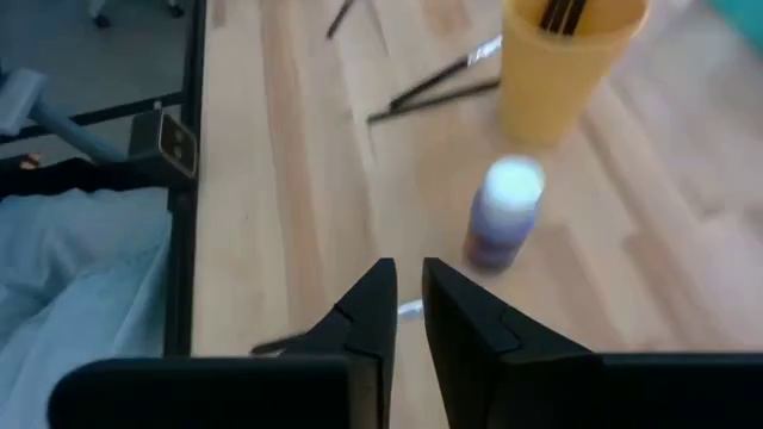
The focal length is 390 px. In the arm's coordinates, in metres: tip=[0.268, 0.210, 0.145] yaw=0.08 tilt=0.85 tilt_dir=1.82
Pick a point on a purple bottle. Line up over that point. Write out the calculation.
Purple bottle: at (502, 215)
Spot straight below the gripper: (442, 351)
Error right in the image: about 0.037 m
Error up in the image: about 0.049 m
Image right, in the arm's axes = (cos(yaw), sin(yaw)) = (cos(0.08), sin(0.08)) = (0.997, 0.080)
Image up, in the arm's axes = (-sin(yaw), cos(yaw)) = (-0.080, 0.997)
Move = error right * image right + error up * image up = 0.037 * (0.997, 0.080) + 0.049 * (-0.080, 0.997) = (0.033, 0.052) m
New position = tip + move = (0.268, 0.210) + (0.033, 0.052) = (0.301, 0.262) m
Distance to move = sqrt(0.033^2 + 0.052^2) = 0.062 m
Already lined up (within 0.02 m)? 0.062 >= 0.02, so no
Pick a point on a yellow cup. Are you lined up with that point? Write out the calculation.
Yellow cup: at (560, 66)
Spot straight below the gripper: (442, 351)
Error right in the image: about 0.086 m
Error up in the image: about 0.150 m
Image right, in the arm's axes = (cos(yaw), sin(yaw)) = (cos(0.08), sin(0.08)) = (0.997, 0.080)
Image up, in the arm's axes = (-sin(yaw), cos(yaw)) = (-0.080, 0.997)
Move = error right * image right + error up * image up = 0.086 * (0.997, 0.080) + 0.150 * (-0.080, 0.997) = (0.074, 0.156) m
New position = tip + move = (0.268, 0.210) + (0.074, 0.156) = (0.342, 0.366) m
Distance to move = sqrt(0.074^2 + 0.156^2) = 0.173 m
Lined up (within 0.02 m)? 0.173 >= 0.02, so no
